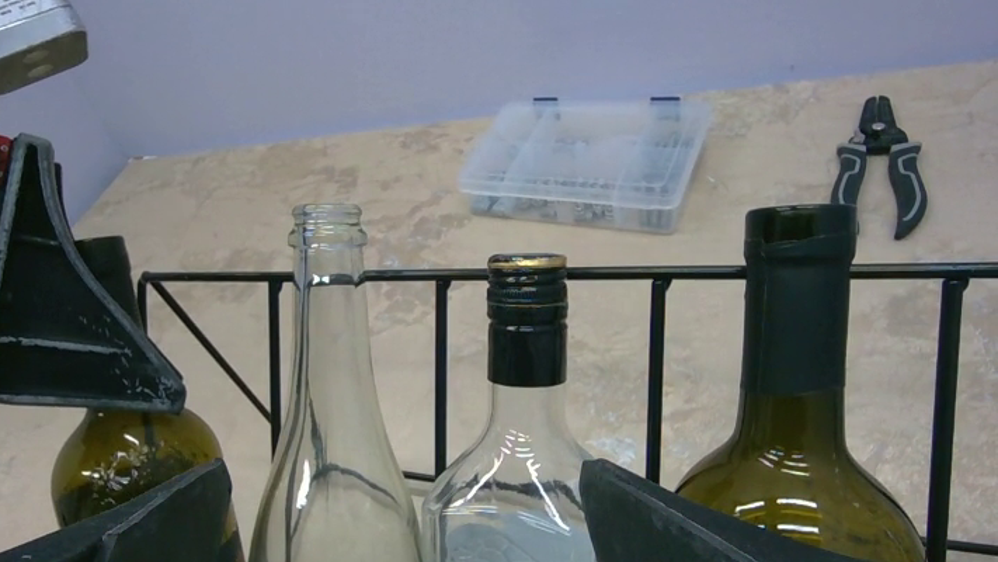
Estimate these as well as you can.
whats the distance to the rack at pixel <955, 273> from the gripper fingers
Use cm. Leave out the unit.

18.1

whats the distance to the green labelled bottle at pixel <128, 451> from the gripper fingers
Use cm. Leave out the unit.

17.0

